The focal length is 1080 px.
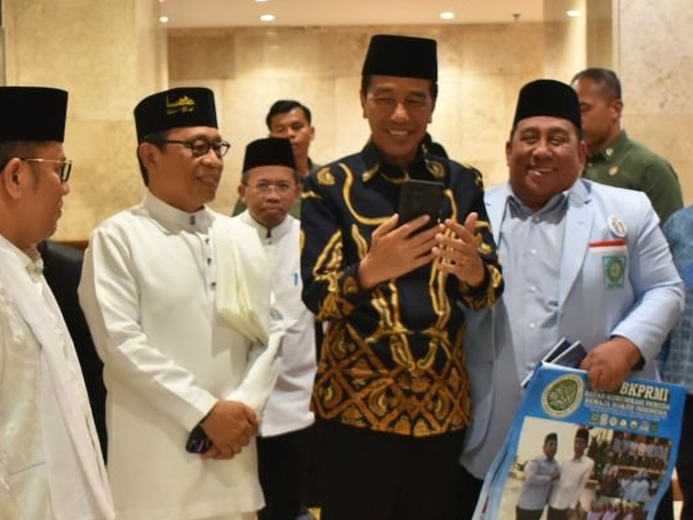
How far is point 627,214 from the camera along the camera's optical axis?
117 inches

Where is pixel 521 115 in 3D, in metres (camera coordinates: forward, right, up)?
(2.97, 0.48, 0.40)

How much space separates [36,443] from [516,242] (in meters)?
1.53

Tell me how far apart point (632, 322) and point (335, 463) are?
0.86 metres

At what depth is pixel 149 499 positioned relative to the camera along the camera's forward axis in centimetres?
279

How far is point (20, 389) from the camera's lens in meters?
1.82

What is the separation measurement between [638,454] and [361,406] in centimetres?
72

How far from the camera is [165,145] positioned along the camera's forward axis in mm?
2962

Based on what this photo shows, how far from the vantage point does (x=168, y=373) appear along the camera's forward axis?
2750 mm

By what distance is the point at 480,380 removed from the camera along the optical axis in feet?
9.30

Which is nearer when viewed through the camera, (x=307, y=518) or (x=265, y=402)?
(x=265, y=402)

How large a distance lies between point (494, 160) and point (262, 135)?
2924 mm

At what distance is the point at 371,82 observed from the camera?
274cm

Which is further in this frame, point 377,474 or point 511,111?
point 511,111

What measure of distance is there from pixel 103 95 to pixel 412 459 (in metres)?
4.06

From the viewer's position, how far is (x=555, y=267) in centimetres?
291

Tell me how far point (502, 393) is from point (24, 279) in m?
1.40

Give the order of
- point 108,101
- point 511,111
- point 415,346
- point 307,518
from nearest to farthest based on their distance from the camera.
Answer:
point 415,346 → point 307,518 → point 108,101 → point 511,111

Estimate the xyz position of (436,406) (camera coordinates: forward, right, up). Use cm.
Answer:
(263, 22, -36)

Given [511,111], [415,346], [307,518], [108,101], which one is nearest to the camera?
[415,346]

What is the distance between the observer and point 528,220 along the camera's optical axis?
2.98 m

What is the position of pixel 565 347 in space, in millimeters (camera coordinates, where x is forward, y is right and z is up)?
(2762, 555, -223)

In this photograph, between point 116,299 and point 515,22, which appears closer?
point 116,299
